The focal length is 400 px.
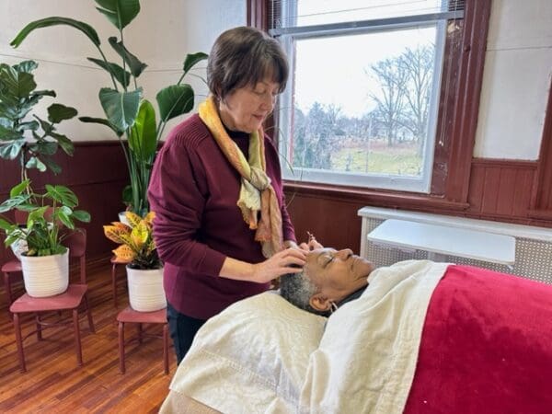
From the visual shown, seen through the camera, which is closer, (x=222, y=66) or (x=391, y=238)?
(x=222, y=66)

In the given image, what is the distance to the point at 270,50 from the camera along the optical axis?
1.00 meters

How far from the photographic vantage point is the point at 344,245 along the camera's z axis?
97.4 inches

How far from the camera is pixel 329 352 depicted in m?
0.86

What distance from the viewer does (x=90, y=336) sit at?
2.29 metres

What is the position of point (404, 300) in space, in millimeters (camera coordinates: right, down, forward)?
(293, 213, 902)

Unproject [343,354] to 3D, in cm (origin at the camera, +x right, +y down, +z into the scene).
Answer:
(14, 31, 82)

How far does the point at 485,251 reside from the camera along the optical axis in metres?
1.64

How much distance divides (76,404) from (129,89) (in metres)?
2.37

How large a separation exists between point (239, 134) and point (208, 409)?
2.40 ft

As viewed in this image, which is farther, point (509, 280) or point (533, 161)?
point (533, 161)

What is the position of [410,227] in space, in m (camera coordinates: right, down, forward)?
(0.68, 0.10, 1.99)

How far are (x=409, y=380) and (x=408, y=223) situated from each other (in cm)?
141

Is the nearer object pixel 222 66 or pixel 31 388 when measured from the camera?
pixel 222 66

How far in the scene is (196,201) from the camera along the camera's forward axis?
1026mm

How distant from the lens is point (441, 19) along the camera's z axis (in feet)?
6.78

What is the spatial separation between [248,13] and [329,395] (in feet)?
7.99

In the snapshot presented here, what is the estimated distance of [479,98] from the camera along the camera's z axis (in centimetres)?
200

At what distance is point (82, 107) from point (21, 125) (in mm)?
883

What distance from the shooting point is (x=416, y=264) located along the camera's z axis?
3.52ft

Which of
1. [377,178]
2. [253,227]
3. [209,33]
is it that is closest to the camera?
[253,227]

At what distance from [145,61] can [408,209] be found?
2388 millimetres

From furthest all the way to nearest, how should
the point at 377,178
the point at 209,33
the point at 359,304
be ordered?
1. the point at 209,33
2. the point at 377,178
3. the point at 359,304
